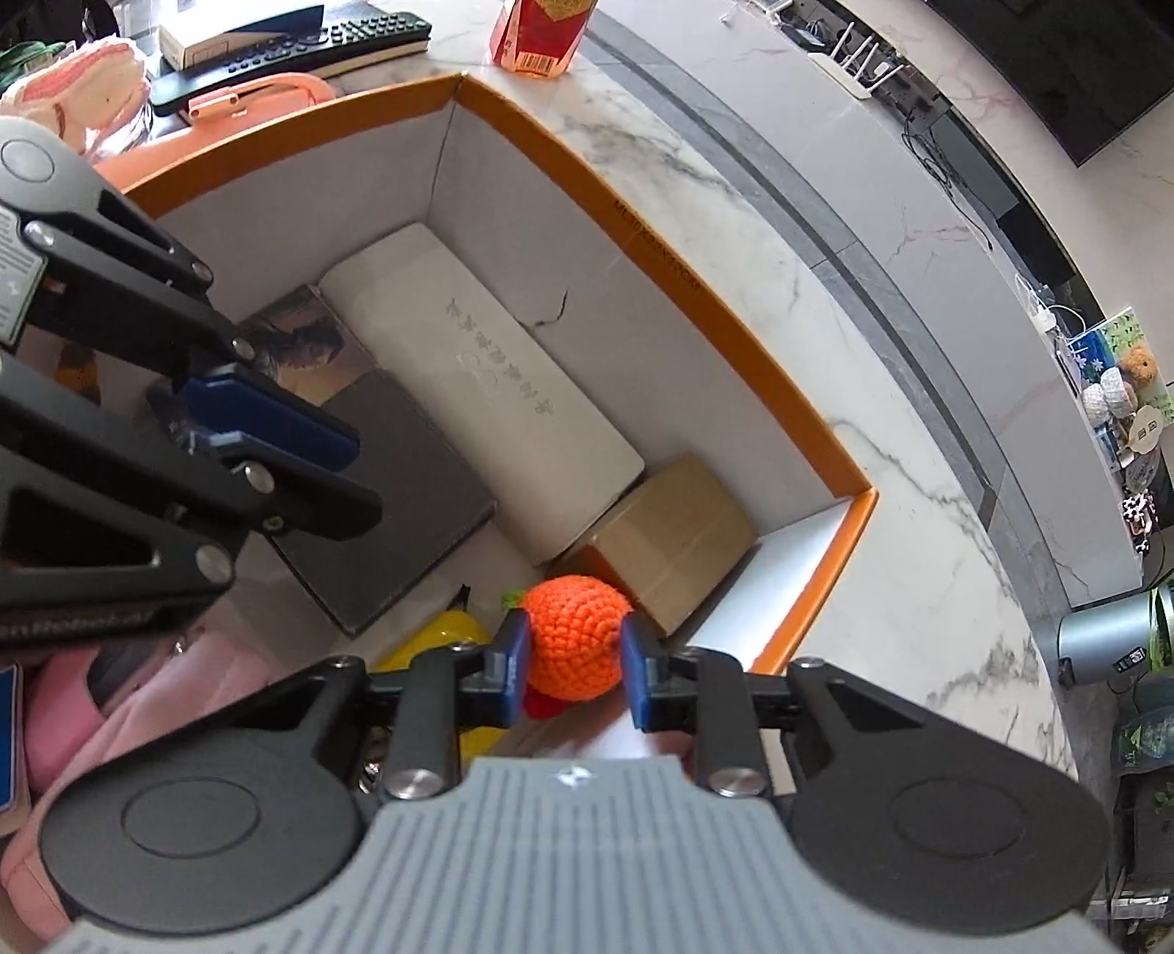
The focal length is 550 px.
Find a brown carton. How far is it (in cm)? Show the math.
Position in the image: (676, 543)
Edges: (615, 506), (705, 601)
Size in the image = √((705 − 615)² + (601 − 506)²) = 131 px
Actual size ≈ 4.7 cm
Distance = focal length × actual size / size in the image = 550 × 4.7 / 131 = 19.7 cm
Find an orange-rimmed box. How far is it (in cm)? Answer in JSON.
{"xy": [815, 418], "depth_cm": 16.2}
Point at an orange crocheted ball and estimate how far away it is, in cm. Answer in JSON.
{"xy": [577, 644], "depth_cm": 14.0}
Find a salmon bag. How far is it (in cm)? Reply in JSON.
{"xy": [249, 96], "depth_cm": 21.1}
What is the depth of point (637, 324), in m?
0.19
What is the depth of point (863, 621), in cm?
30.0
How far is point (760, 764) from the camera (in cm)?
6.2
